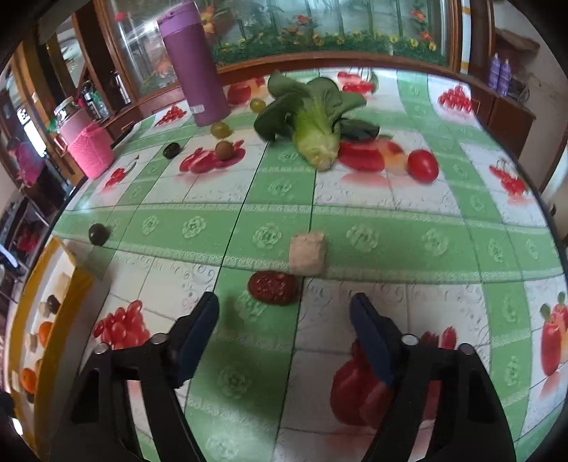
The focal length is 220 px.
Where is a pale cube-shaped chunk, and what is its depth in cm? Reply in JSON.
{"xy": [307, 253], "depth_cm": 12.1}
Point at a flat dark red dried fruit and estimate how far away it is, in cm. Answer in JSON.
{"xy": [273, 288], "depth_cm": 11.7}
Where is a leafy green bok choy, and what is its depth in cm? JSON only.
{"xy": [312, 117], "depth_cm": 17.9}
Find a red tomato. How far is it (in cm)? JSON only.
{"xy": [422, 166], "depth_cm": 15.4}
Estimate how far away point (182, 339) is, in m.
0.071
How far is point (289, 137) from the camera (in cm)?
23.7
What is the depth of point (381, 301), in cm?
11.8
